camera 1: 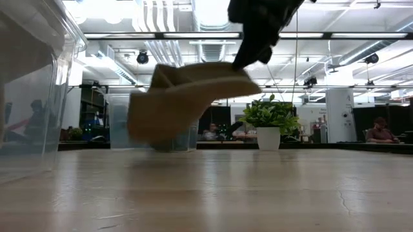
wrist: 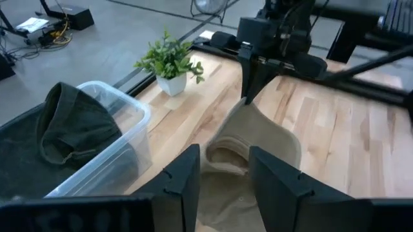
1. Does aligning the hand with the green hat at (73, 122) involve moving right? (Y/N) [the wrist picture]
N
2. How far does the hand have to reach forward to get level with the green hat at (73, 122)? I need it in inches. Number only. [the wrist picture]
10.7
